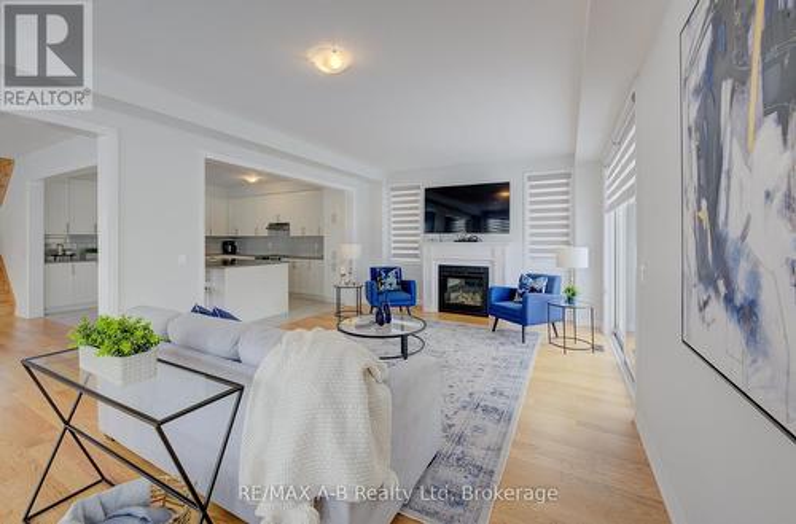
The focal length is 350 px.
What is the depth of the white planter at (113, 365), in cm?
139.9
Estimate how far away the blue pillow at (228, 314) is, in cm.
239.1
